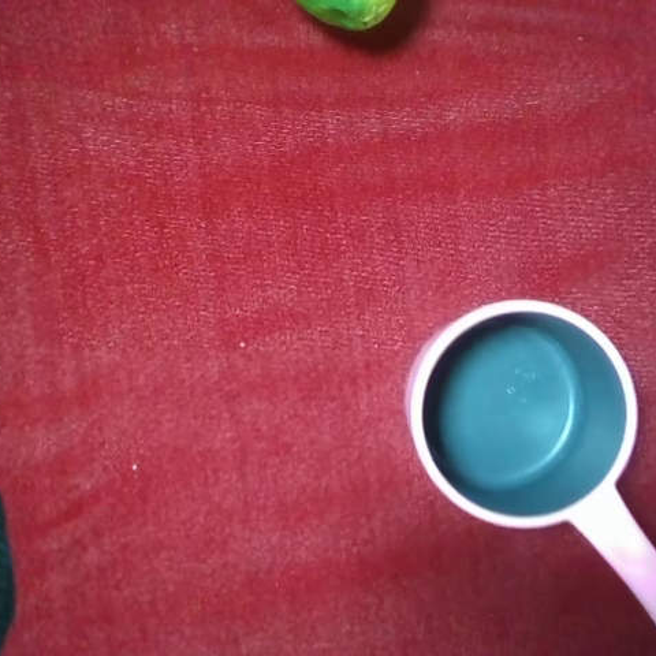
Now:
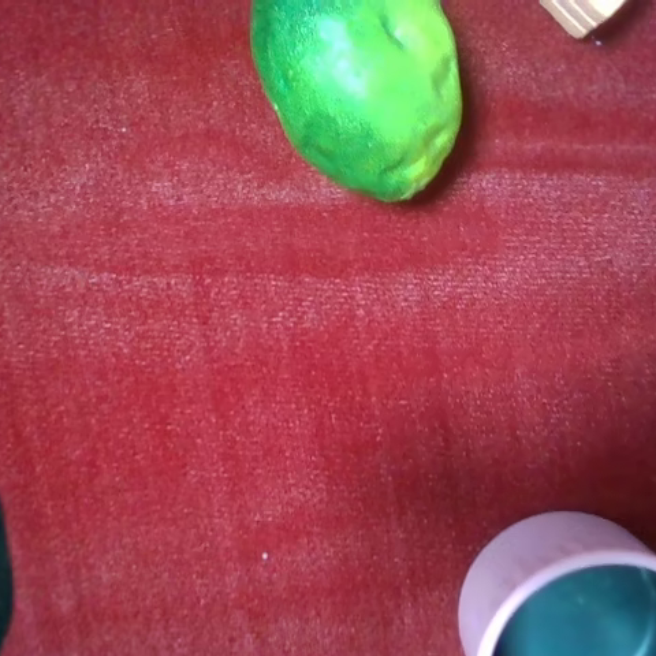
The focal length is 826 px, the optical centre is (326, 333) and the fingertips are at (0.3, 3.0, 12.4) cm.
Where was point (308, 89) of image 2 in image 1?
out of view
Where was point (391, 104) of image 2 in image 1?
out of view
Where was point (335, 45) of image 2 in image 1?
out of view
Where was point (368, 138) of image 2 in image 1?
out of view
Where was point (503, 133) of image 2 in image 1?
out of view
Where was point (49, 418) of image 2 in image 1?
[65, 218]
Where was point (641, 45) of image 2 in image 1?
out of view
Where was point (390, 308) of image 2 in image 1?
[355, 137]
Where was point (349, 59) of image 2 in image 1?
out of view
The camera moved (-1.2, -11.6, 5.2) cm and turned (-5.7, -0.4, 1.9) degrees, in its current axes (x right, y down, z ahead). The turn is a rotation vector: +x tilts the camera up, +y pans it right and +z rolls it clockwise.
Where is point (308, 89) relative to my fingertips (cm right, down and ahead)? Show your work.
Match in image 1: out of view, so can't triangulate
Depth by eye ≈ 25.0 cm
Right of the camera = (x - centre x) * depth / focal length = (308 - 326) * 25.0 / 826 = -0.5 cm
Down from the camera = (y - centre y) * depth / focal length = (89 - 333) * 25.0 / 826 = -7.4 cm
From the fingertips = (right, down, depth) - fingertips = (-0.5, -7.4, 25.0) - (0.3, 3.0, 12.4) = (-0.8, -10.4, 12.6) cm
If I closed now, would that point be between the fingertips? no
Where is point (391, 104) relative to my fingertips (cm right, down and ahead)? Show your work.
Match in image 1: out of view, so can't triangulate
Depth by eye ≈ 24.8 cm
Right of the camera = (x - centre x) * depth / focal length = (391 - 326) * 24.8 / 826 = 2.0 cm
Down from the camera = (y - centre y) * depth / focal length = (104 - 333) * 24.8 / 826 = -6.9 cm
From the fingertips = (right, down, depth) - fingertips = (2.0, -6.9, 24.8) - (0.3, 3.0, 12.4) = (1.7, -9.9, 12.4) cm
If I closed now, would that point be between the fingertips? no
